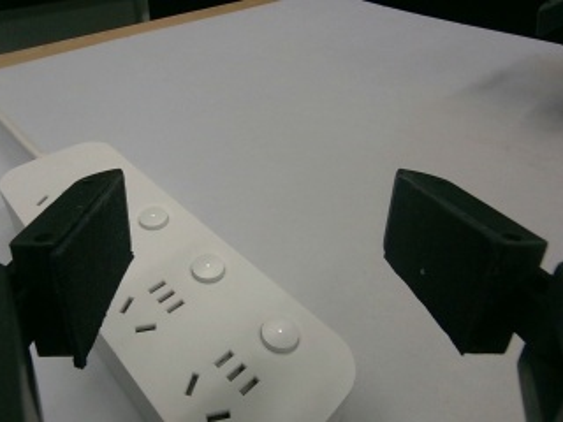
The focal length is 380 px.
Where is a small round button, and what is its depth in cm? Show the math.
Pixel: (280, 331)
Endpoints: (261, 335), (298, 335)
Size in the image = 298 − 261 = 37 px
Physical size ≈ 1.4 cm
Distance = focal length × physical size / size in the image = 380 × 1.4 / 37 = 14.4 cm
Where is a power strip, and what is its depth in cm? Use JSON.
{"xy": [217, 352], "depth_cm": 13.9}
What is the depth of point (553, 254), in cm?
22.1
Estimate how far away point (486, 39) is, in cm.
50.5
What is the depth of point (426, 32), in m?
0.527
